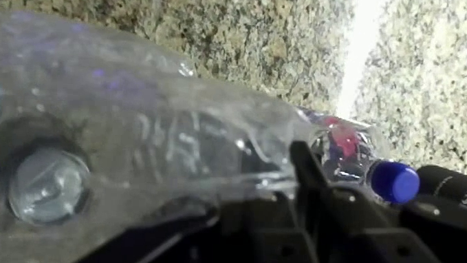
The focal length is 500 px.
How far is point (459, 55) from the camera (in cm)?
60.1
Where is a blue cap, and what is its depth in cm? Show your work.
Position in the image: (395, 182)
Edges: (371, 175), (418, 188)
Apparent span = sqrt((418 - 371)^2 + (188 - 175)^2) = 49 px
True span ≈ 3.4 cm
Distance = focal length * true span / apparent span = 500 * 3.4 / 49 = 34.7 cm
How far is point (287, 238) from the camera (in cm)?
10.2
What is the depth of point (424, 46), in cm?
58.1
